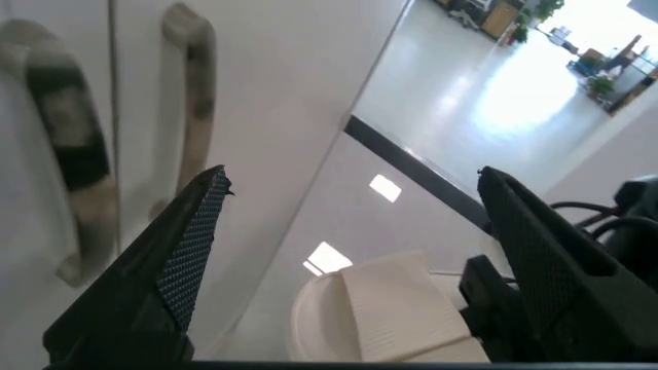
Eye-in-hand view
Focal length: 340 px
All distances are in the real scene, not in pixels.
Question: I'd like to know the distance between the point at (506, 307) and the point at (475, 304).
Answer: 2.7 cm.

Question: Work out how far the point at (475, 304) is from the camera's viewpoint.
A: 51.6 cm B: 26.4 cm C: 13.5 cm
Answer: B

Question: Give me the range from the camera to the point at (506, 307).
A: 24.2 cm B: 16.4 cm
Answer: A

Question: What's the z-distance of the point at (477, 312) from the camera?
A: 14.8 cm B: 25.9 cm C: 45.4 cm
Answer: B

